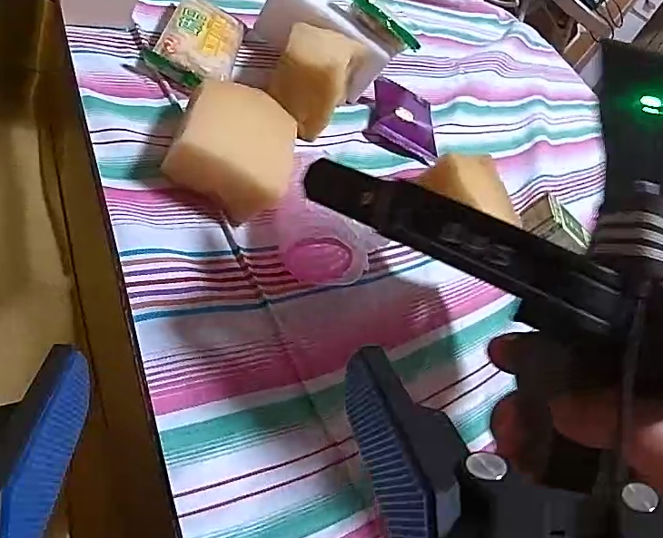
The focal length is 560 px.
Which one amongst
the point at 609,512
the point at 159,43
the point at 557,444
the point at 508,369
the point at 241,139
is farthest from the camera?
the point at 159,43

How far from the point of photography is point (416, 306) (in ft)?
1.02

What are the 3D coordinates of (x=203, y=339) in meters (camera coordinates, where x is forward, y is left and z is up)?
(0.224, 0.051, -0.029)

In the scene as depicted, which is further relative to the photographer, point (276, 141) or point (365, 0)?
point (365, 0)

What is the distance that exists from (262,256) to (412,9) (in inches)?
18.19

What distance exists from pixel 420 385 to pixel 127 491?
0.16m

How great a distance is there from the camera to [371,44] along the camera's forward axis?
362 mm

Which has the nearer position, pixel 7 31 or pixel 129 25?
pixel 7 31

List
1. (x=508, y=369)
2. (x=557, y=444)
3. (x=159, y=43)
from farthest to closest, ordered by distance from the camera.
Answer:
(x=159, y=43), (x=508, y=369), (x=557, y=444)

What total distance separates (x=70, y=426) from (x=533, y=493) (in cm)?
8.6

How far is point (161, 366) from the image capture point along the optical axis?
0.680 feet

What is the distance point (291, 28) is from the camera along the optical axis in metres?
0.35

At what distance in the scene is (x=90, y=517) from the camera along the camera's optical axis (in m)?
0.17

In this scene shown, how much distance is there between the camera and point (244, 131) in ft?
0.85

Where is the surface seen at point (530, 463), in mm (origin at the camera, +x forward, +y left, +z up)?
(193, -77, -73)

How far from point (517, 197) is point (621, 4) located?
1974 millimetres

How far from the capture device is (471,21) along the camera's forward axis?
68.3 cm

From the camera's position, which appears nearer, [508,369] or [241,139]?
[508,369]

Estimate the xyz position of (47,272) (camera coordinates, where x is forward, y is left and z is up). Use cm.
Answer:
(20.8, 11.5, -0.3)

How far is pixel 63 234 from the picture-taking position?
22.1 cm

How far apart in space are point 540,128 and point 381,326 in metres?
0.38

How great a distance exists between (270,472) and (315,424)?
0.101 ft

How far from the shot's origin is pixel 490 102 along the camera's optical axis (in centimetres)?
54.3
